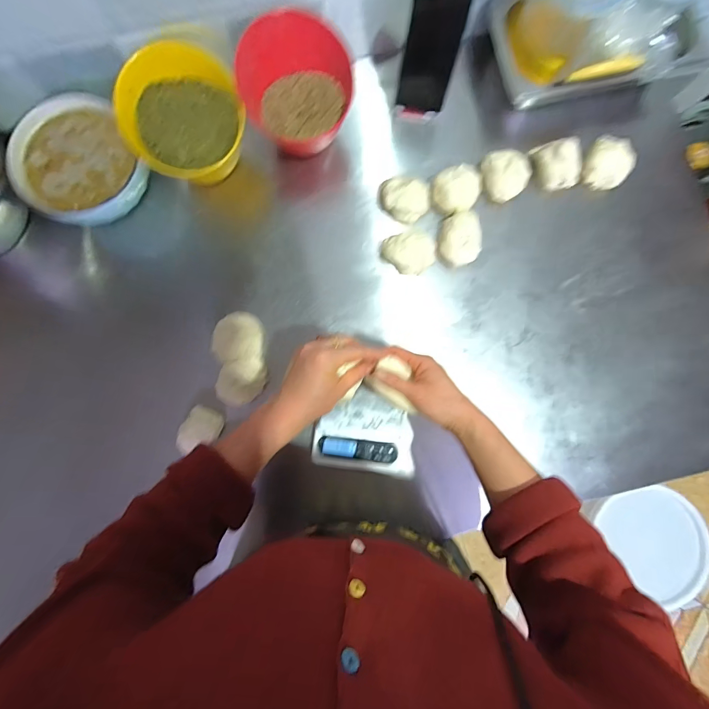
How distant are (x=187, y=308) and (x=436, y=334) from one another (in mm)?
518

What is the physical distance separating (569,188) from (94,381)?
0.917m

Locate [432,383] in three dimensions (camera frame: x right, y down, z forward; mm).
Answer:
(88, 33, 408)

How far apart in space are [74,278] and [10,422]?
273 mm

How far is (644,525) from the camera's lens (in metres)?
0.898

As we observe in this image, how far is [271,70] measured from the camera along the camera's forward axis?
19.85 inches

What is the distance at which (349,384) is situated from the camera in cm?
40.0

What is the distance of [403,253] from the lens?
0.551 metres

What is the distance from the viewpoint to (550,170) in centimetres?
56.8

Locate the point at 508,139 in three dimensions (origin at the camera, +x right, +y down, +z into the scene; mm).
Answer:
(281, -393, 662)

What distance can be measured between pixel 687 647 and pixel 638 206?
5.297ft

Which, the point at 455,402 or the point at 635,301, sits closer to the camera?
the point at 455,402

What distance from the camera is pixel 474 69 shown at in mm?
616

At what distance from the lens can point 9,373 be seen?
0.617 metres

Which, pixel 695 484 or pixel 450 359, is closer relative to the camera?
pixel 450 359

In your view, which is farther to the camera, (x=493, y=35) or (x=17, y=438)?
(x=17, y=438)

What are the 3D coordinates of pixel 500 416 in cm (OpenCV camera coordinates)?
(22.9, 9.7, 56.7)

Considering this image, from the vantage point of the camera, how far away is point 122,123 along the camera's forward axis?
19.23 inches

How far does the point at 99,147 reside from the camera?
21.30 inches

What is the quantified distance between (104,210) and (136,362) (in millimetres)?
336

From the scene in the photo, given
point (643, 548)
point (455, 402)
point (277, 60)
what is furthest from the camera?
point (643, 548)

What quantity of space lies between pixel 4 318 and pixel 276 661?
0.728 metres

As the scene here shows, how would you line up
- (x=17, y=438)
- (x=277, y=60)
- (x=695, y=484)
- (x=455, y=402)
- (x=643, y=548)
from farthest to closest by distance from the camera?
1. (x=695, y=484)
2. (x=643, y=548)
3. (x=17, y=438)
4. (x=277, y=60)
5. (x=455, y=402)
